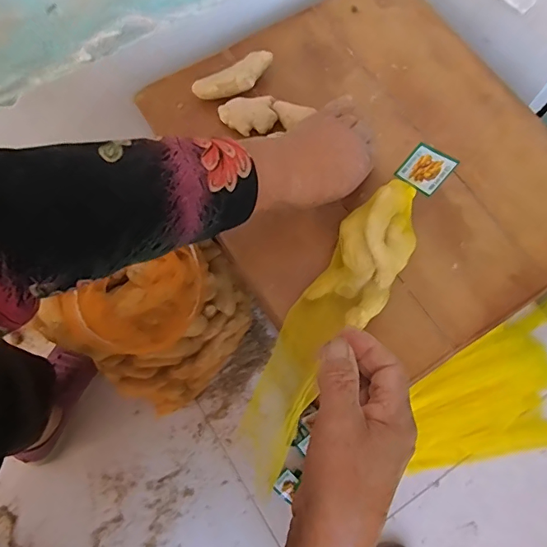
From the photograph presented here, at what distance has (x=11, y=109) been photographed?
479 millimetres

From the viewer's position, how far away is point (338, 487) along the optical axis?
239 millimetres

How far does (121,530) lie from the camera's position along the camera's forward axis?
71.6cm

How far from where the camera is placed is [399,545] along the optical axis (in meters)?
0.694

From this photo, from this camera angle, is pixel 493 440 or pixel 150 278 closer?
pixel 150 278

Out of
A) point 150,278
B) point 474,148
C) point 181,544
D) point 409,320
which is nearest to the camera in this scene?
point 409,320

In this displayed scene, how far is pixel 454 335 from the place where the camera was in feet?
1.354

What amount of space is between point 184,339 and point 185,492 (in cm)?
26.6

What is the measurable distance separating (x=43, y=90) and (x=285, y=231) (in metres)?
0.296

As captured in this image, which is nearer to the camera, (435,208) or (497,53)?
(435,208)

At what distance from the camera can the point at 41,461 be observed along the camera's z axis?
28.81 inches

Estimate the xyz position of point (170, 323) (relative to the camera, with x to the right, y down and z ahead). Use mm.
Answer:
(-130, 63, 583)

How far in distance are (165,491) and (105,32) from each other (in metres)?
0.647

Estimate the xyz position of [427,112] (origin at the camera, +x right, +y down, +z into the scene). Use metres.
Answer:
(0.162, -0.169, 0.486)

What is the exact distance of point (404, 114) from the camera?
48.5 cm

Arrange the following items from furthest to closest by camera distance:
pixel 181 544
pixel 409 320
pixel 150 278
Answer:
pixel 181 544 > pixel 150 278 > pixel 409 320

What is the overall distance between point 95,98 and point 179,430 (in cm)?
51.3

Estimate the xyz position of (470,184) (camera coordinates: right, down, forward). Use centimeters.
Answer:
(19.8, -9.0, 46.5)

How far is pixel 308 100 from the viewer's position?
48.2cm

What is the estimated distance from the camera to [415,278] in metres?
0.428

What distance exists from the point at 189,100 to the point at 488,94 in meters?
0.316

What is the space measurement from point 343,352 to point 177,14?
0.408m

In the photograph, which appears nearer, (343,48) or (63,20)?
(63,20)
